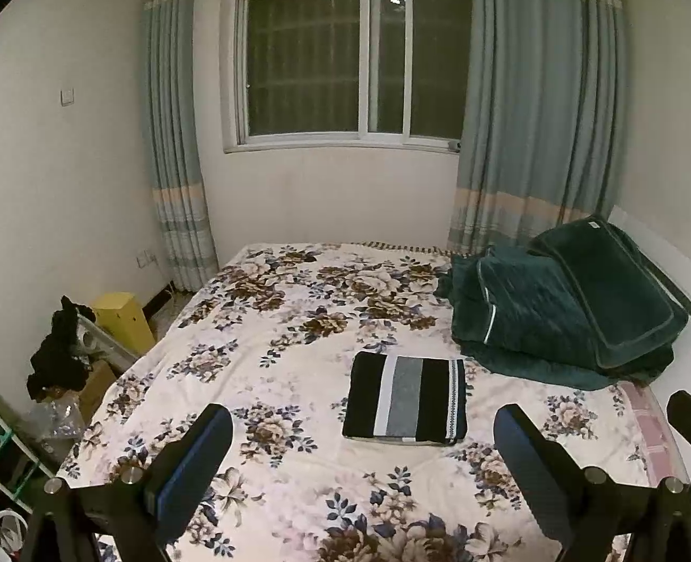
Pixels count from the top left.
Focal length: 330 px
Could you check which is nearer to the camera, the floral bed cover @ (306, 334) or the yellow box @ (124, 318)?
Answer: The floral bed cover.
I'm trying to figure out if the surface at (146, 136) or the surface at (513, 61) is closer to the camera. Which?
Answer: The surface at (513, 61).
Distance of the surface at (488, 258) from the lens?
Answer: 108.0 centimeters.
